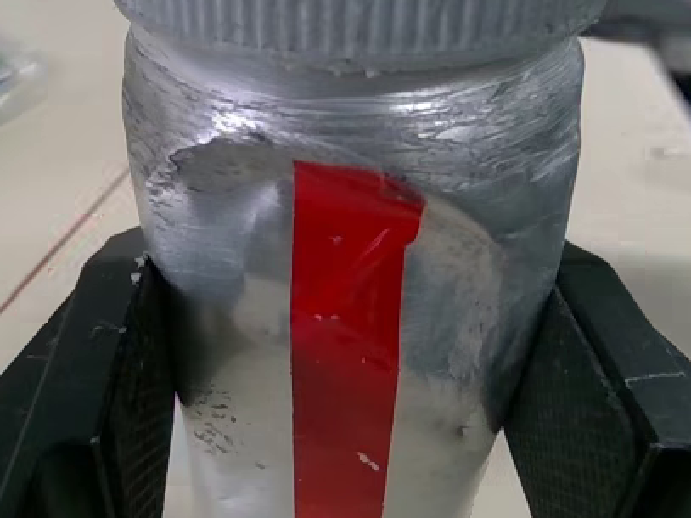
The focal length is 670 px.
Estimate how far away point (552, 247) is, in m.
0.069
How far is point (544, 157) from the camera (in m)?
0.063
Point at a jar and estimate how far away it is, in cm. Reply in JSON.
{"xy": [353, 55], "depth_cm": 5.5}
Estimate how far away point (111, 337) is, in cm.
6.7
